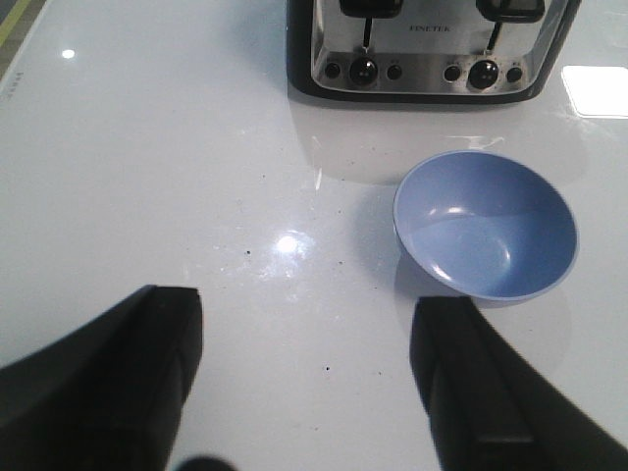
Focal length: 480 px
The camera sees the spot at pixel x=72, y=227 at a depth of 42.0 cm.
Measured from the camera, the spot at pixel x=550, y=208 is 37.8 cm away.
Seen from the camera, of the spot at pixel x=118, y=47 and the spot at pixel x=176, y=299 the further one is the spot at pixel x=118, y=47.
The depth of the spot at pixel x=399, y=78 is 46.8 cm.
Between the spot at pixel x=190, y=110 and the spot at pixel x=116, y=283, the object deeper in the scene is the spot at pixel x=190, y=110.
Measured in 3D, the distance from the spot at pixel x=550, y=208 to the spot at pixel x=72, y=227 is 39.7 cm.
